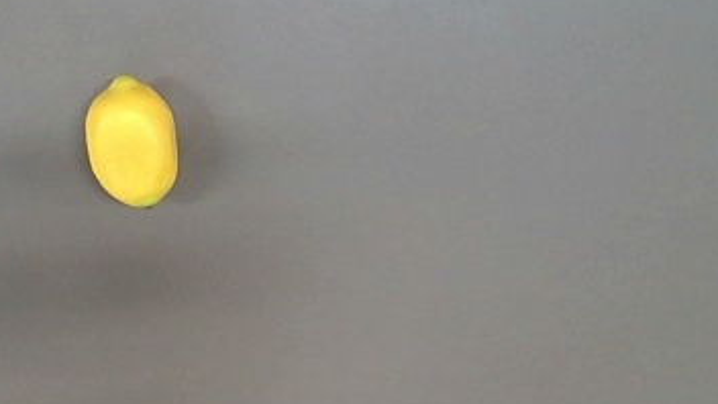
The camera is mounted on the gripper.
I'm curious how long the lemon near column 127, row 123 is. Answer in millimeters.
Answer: About 87 mm.
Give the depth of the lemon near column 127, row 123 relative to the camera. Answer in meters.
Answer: About 0.521 m.
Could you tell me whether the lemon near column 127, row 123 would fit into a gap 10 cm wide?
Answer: yes
